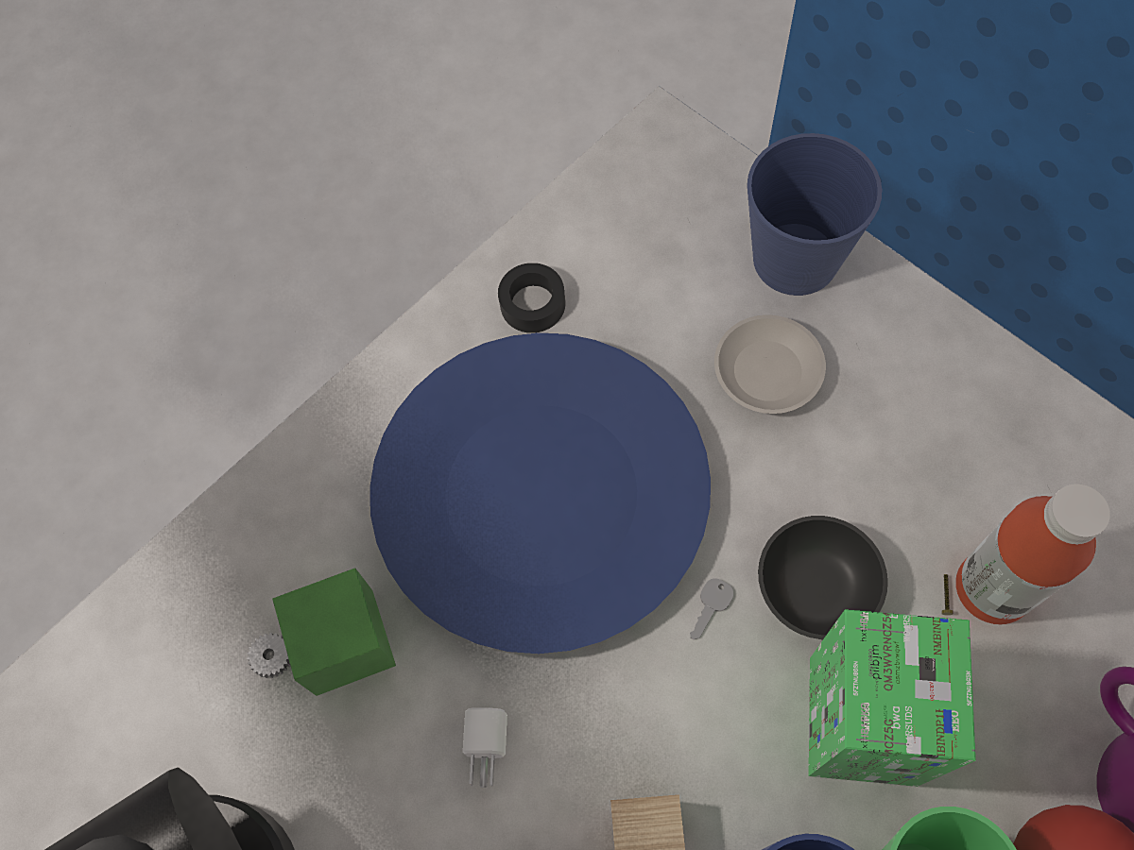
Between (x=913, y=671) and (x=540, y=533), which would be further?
(x=540, y=533)

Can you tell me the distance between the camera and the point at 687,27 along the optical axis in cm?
205.4

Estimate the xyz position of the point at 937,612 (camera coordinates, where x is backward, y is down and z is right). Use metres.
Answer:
(-0.738, 0.123, 0.244)

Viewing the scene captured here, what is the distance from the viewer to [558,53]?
80.46 inches

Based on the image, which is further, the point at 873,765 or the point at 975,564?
the point at 975,564

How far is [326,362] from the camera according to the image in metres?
1.81

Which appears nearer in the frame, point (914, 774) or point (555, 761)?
point (914, 774)

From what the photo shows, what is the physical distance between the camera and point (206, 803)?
2.003ft

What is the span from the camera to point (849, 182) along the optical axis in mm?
800

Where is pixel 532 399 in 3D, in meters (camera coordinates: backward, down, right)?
(-0.807, -0.018, -0.025)

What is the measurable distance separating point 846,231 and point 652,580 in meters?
0.30

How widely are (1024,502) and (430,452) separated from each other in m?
0.39

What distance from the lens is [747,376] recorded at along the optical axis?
80.8cm

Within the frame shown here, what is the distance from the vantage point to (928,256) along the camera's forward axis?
117.7 centimetres

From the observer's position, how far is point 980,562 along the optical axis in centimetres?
69.2

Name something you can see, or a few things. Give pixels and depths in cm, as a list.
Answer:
- plug (484, 739): 69.2 cm
- bowl (769, 364): 81.1 cm

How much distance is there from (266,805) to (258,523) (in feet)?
0.62

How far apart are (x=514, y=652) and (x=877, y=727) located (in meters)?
0.24
